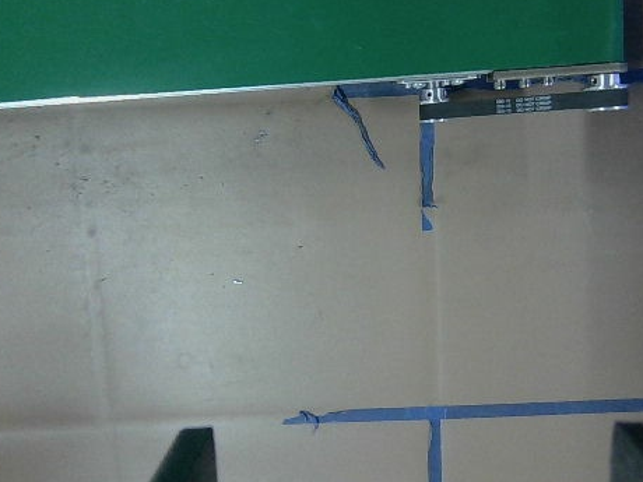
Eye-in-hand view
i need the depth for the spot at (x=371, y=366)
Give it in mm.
It's roughly 484 millimeters from the lens.

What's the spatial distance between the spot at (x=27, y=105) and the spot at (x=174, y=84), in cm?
They're about 9.1 centimeters apart.

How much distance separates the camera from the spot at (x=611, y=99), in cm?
36.7 centimeters, roughly.

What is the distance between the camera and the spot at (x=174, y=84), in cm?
Approximately 38.7 centimeters.

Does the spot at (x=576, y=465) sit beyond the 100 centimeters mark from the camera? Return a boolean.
False

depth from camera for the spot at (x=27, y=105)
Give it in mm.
400 millimeters from the camera.

